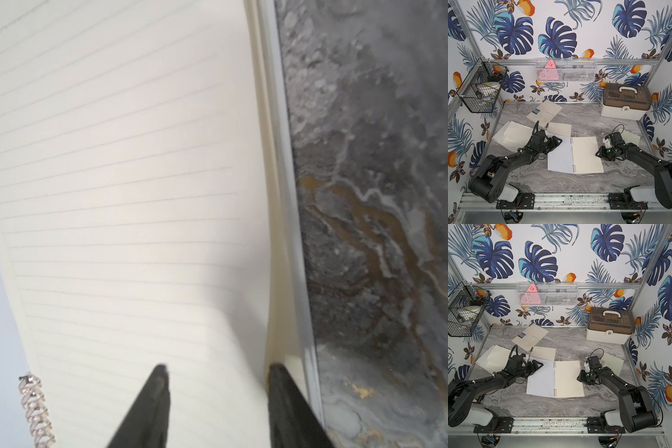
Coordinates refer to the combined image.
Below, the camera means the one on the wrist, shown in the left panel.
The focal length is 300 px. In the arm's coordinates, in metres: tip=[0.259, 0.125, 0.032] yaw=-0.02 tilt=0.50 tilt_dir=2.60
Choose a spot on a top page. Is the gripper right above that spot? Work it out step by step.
Top page: pixel (105, 179)
Going straight down, the gripper lands at: (253, 334)
Gap right in the image ≈ -0.067 m
Gap up in the image ≈ 0.054 m
Image right, in the arm's axes = (cos(yaw), sin(yaw)) = (cos(-0.02), sin(-0.02)) = (1.000, -0.020)
Image up, in the arm's axes = (-sin(yaw), cos(yaw)) = (0.020, 1.000)
Move = gap right × image right + gap up × image up = -0.067 × (1.000, -0.020) + 0.054 × (0.020, 1.000) = (-0.066, 0.055) m
Target = tip + move = (0.259, 0.125) + (-0.066, 0.055) = (0.193, 0.180) m
Distance to move = √((-0.066)² + 0.055²) = 0.086 m
Lined up (within 0.02 m)? 0.086 ≥ 0.02, so no
